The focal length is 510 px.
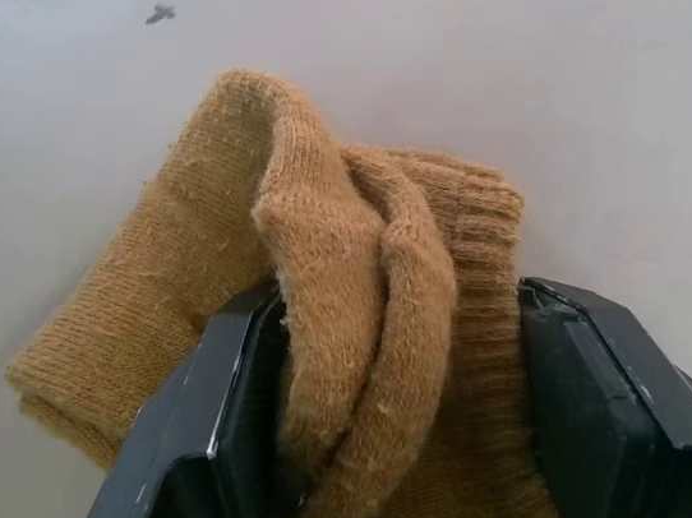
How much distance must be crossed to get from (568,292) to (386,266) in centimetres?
3.4

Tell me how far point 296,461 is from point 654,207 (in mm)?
94

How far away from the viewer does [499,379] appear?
85 mm

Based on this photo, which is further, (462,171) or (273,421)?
(462,171)

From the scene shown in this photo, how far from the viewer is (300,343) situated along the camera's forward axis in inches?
2.63

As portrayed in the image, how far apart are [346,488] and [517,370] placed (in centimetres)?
3.7

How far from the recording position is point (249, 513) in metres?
0.06

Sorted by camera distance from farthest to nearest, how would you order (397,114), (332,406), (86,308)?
(397,114)
(86,308)
(332,406)

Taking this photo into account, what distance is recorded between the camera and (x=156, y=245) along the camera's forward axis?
10.0 centimetres

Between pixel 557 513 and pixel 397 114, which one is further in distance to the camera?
pixel 397 114

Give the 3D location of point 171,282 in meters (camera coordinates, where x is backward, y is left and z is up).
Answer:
(-0.098, 0.034, -0.005)

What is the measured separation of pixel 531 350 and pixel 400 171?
0.04 metres

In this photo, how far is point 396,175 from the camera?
0.303 feet

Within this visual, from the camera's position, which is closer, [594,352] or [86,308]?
[594,352]

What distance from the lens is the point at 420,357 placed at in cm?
6.7

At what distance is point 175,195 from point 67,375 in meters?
0.04

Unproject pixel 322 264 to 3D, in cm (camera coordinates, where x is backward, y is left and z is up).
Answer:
(-7.2, 0.3, -0.1)

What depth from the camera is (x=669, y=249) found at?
4.12 inches

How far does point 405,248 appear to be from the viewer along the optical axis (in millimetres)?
76

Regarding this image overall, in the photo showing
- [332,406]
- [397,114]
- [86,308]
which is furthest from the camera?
[397,114]

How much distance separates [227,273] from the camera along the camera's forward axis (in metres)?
0.10

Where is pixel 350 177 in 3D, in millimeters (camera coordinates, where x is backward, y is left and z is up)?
(-94, -1, 15)

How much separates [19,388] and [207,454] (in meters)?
0.05
